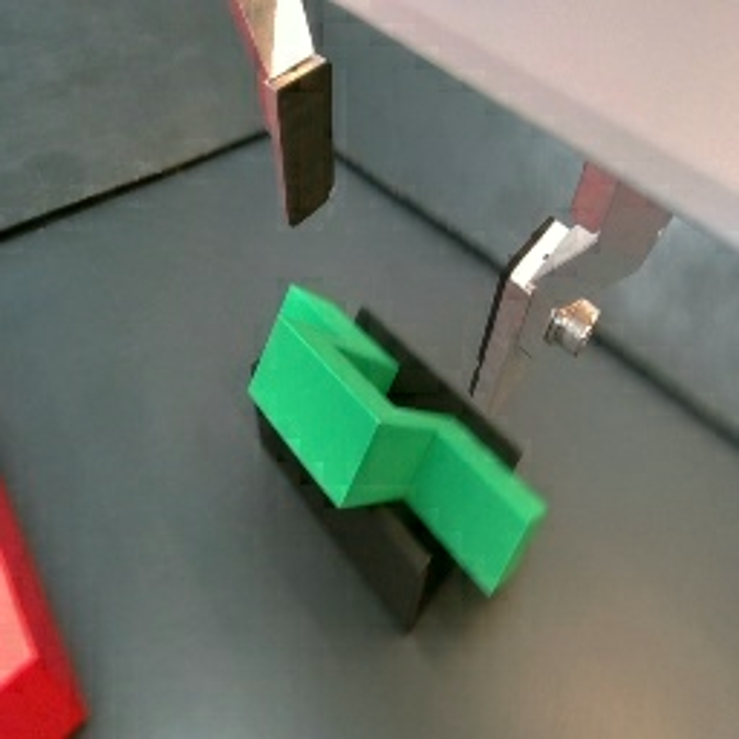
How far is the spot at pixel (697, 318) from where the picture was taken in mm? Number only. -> 310
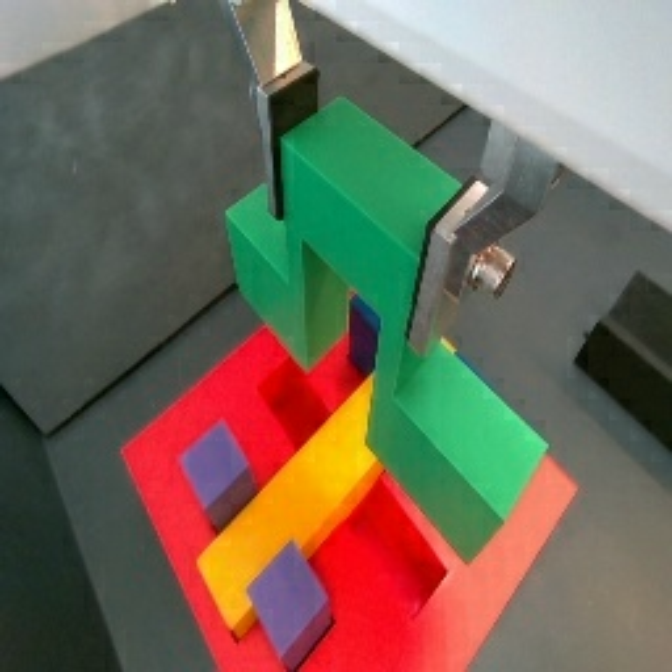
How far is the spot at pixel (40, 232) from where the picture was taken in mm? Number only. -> 347
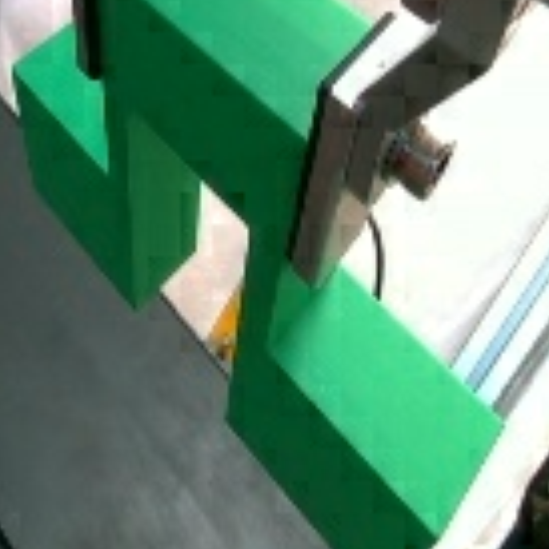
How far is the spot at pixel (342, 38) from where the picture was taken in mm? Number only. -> 132
